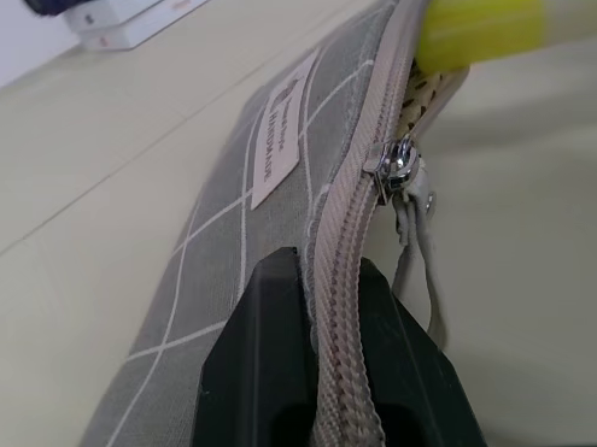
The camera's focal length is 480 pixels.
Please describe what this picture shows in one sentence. A close-up view shows dark gripper fingers at the zipped edge of a grey fabric pouch with a pale grid pattern, with a yellow cylindrical object at its opening, on a light-coloured surface.
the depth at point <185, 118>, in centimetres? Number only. 31.2
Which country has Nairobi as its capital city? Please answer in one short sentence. Nairobi is the capital city of Kenya.
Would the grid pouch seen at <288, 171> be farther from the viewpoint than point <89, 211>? no
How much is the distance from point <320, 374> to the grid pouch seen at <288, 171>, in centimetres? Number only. 7.3
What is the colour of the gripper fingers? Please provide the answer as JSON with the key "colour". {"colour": "black"}
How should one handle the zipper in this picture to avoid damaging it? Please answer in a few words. Pull the slider gently and evenly.
